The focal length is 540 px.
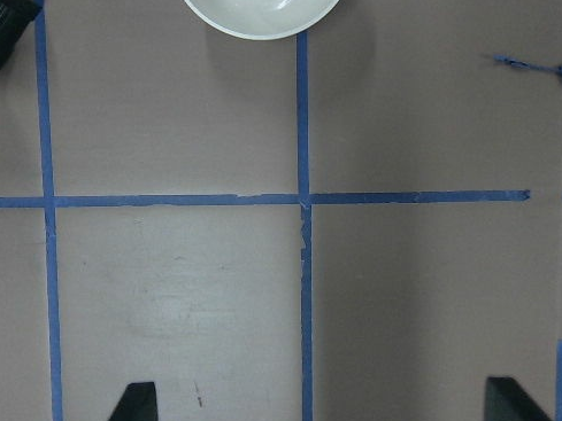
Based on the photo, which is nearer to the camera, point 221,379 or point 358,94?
point 358,94

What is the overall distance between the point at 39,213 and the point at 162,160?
12.7cm

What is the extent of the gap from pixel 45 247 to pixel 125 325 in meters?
0.105

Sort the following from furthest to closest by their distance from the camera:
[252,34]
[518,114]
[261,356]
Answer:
[261,356] > [518,114] > [252,34]

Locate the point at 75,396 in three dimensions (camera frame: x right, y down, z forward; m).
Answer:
(-0.200, 0.181, 0.527)

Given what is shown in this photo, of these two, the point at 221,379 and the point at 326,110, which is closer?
the point at 326,110

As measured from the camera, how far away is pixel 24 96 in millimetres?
486

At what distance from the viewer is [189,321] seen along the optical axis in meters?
0.515

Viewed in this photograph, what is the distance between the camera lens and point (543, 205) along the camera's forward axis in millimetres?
492

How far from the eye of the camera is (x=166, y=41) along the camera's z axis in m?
0.476

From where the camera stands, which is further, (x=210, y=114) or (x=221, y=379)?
(x=221, y=379)

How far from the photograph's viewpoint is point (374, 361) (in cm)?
51.9

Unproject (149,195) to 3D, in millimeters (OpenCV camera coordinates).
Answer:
(-121, -14, 497)

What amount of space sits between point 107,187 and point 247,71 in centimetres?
16.7

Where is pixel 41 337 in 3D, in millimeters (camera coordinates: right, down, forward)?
(-230, 123, 520)

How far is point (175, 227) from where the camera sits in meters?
0.501

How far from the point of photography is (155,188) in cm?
49.6

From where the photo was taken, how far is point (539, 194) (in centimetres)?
49.1

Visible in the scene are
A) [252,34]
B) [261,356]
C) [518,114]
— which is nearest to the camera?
[252,34]

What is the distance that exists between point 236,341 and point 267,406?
73 mm

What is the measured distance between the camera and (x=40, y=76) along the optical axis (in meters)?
0.483

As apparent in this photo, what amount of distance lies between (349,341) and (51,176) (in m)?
0.320

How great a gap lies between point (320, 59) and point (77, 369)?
0.374 metres
